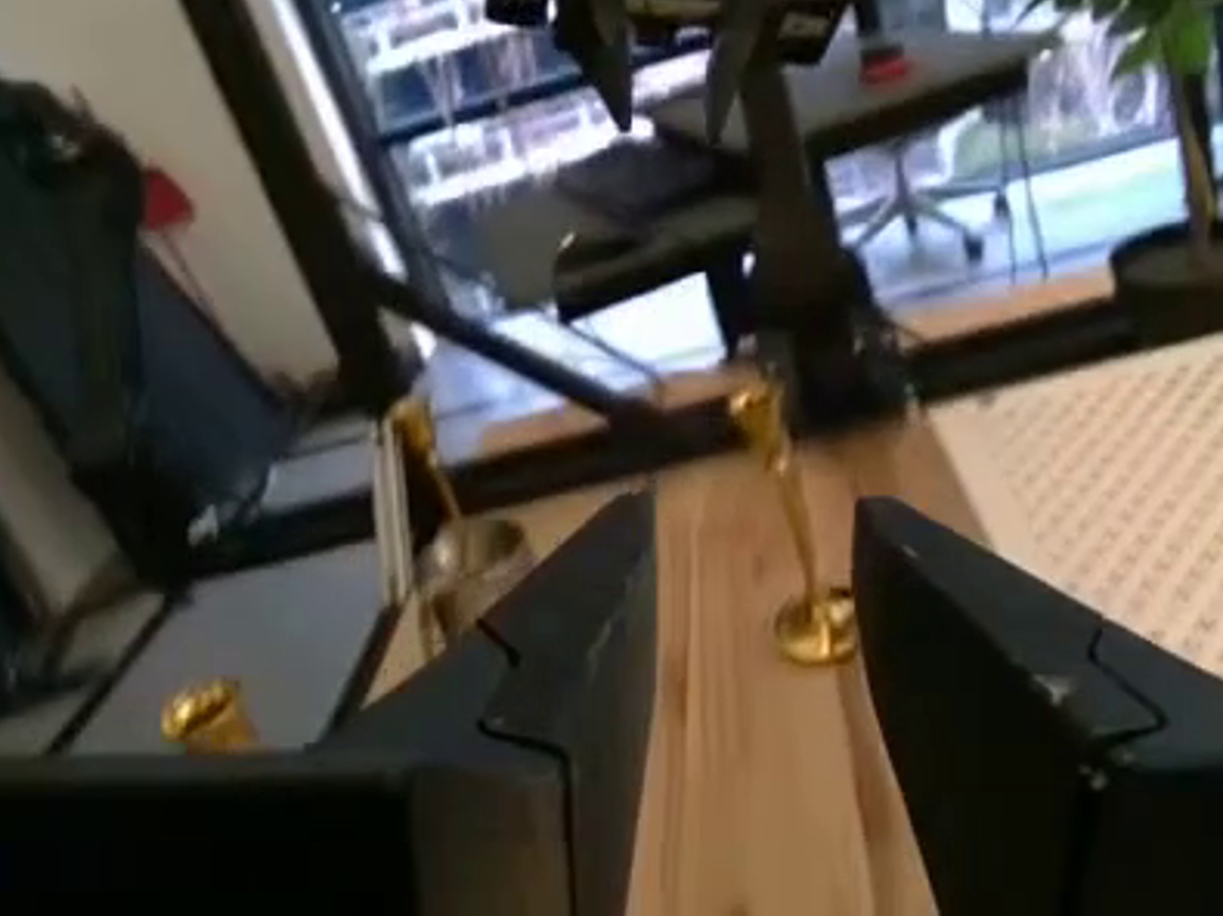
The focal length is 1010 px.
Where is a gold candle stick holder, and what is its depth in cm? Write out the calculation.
Position in the image: (818, 617)
Endpoints: (766, 384), (822, 663)
Apparent size = sqrt((822 - 766)^2 + (663 - 384)^2) = 285 px
Real size ≈ 17.0 cm
Depth = focal length * real size / apparent size = 1010 * 17.0 / 285 = 60.2 cm
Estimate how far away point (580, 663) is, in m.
0.068
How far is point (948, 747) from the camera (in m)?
0.079
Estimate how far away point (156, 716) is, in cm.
236.4
